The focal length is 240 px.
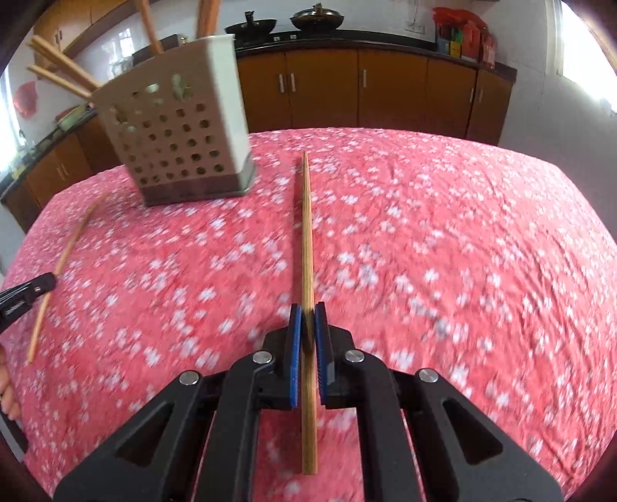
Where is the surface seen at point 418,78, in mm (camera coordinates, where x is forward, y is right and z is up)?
(956, 613, 958)

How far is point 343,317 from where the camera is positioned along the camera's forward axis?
0.416 feet

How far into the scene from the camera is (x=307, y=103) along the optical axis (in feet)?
3.581

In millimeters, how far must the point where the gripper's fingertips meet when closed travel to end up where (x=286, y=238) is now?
62

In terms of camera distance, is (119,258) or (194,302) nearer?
(194,302)

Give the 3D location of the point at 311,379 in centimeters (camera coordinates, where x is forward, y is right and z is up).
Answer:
(10.3, 0.1, -6.2)

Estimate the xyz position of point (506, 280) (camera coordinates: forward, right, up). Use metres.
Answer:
(0.130, 0.147, -0.022)

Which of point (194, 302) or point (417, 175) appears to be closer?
point (194, 302)

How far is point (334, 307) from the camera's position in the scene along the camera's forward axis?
131 millimetres

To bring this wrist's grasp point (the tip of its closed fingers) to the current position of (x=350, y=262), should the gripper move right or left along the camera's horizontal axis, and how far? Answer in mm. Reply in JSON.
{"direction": "right", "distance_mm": 26}

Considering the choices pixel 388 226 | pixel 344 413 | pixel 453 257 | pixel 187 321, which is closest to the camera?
pixel 344 413

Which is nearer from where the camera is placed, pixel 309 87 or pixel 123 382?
pixel 123 382

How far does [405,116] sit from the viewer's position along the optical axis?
3.782 ft

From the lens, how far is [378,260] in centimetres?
15.0

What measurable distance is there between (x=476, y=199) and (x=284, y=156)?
0.209 meters

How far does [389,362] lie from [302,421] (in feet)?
0.172

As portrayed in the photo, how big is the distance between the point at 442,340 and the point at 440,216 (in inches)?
4.23

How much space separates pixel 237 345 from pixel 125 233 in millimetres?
174

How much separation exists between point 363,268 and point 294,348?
0.267 ft

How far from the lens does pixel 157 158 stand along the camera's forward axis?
6.66 inches

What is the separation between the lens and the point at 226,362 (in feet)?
0.367

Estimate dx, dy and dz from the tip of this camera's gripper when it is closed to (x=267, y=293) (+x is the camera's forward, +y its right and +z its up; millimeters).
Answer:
(10, -26, 11)

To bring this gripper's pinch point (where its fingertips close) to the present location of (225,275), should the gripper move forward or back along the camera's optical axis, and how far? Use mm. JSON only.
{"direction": "forward", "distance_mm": 20}

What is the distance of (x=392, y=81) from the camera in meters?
0.989

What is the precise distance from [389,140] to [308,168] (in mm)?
133

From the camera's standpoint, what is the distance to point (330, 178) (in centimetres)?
21.4

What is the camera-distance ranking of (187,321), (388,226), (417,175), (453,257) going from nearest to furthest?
(187,321), (453,257), (388,226), (417,175)
